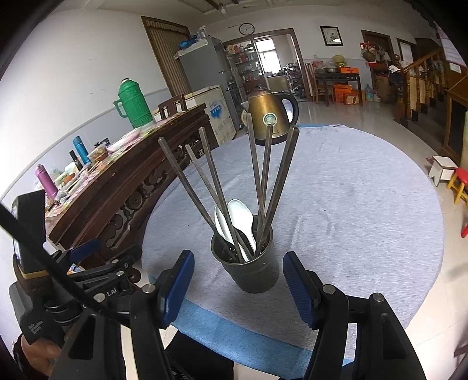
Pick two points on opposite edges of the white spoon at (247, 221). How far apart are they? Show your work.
Real size ≈ 2.5 cm
Opposite edges: (238, 229), (253, 217)
Size in the image = √((253 − 238)² + (229 − 217)²) = 19 px
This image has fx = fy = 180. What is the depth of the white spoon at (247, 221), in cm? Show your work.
Distance = focal length × real size / size in the image = 180 × 2.5 / 19 = 23.7 cm
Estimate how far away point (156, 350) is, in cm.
4.6
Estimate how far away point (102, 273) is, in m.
0.12
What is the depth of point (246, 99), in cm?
336.3
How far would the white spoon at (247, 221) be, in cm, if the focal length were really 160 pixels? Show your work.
Distance = focal length × real size / size in the image = 160 × 2.5 / 19 = 21.1 cm
